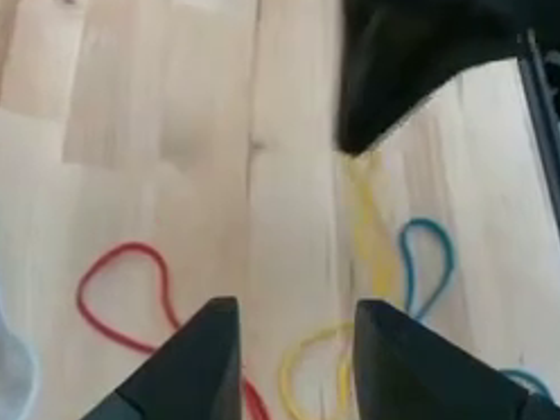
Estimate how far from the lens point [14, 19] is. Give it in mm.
343 millimetres
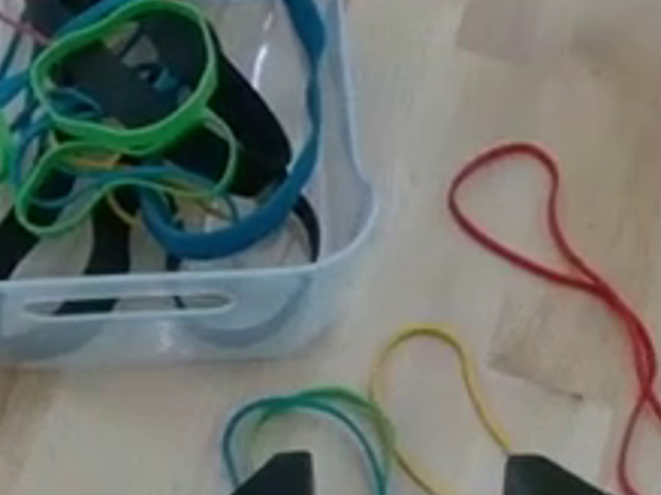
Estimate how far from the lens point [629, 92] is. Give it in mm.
374 millimetres
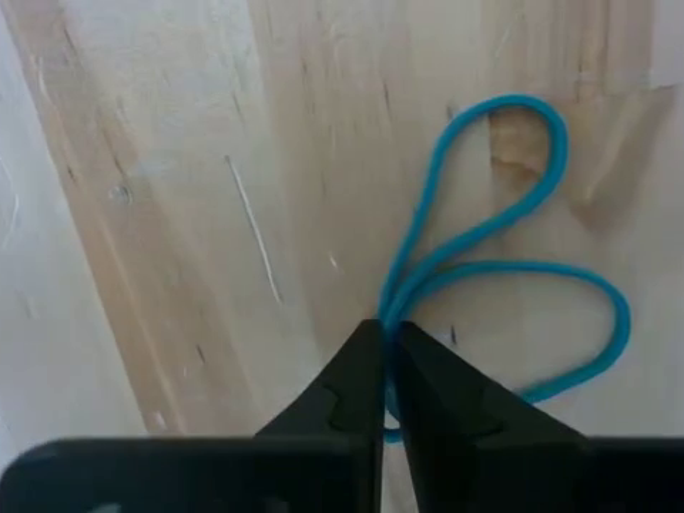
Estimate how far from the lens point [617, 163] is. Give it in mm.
93 millimetres
